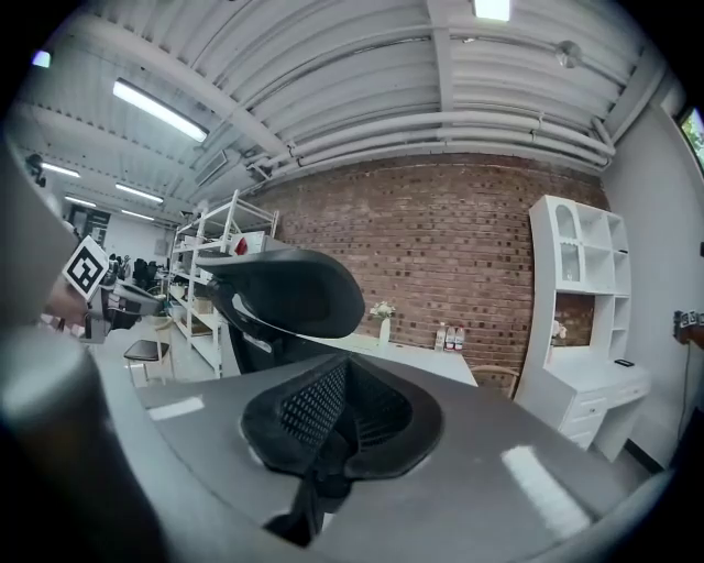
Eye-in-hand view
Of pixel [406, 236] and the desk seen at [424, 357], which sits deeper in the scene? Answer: Pixel [406, 236] is the farther one.
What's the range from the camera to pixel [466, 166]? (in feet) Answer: Close to 4.0 feet.
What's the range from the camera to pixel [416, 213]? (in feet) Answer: 4.5 feet, roughly.
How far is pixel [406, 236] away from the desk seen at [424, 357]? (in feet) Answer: Straight line: 3.2 feet.
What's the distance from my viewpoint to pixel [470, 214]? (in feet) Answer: I'd estimate 3.9 feet.
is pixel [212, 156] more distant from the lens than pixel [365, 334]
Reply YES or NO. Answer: YES
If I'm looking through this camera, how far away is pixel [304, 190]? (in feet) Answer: Around 6.5 feet.
